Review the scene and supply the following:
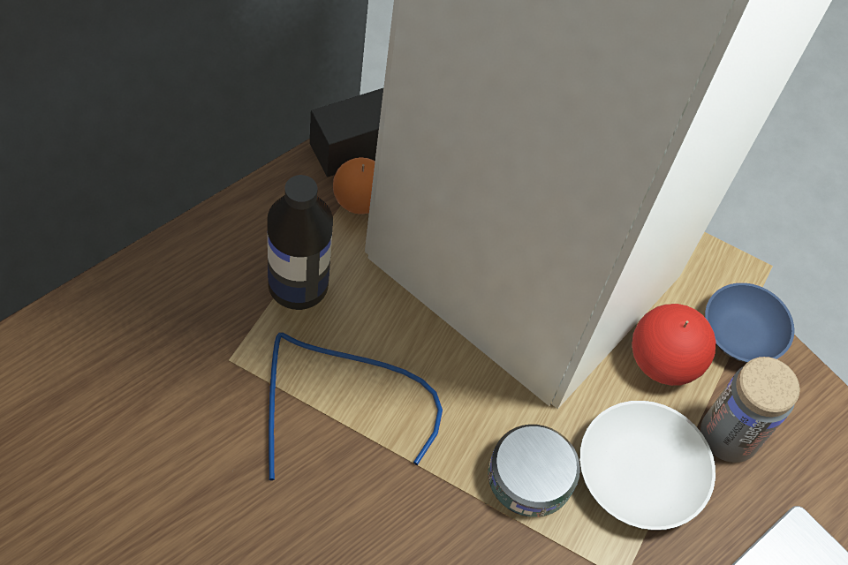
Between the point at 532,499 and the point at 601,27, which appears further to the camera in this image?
the point at 532,499

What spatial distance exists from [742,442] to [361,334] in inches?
15.41

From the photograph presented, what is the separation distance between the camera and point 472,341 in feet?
4.22

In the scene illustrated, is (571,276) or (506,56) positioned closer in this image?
(506,56)

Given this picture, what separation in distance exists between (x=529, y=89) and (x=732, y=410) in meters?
0.41

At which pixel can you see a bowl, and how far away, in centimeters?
[749,322], 133.1 centimeters

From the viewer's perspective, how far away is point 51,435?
1195 millimetres

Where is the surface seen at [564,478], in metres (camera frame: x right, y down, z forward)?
(0.133, 0.186, 1.186)

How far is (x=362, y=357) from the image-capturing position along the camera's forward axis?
1.26 m

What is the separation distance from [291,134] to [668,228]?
0.87 metres

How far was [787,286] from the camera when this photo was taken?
89.84 inches

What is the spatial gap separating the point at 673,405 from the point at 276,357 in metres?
0.41

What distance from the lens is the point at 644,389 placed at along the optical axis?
1282mm

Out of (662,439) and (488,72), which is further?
(662,439)

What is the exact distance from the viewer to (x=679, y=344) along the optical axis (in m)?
1.23

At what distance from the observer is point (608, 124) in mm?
911

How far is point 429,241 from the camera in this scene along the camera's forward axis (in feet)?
3.97

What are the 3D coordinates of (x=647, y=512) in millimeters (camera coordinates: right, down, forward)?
(216, 222, 1208)
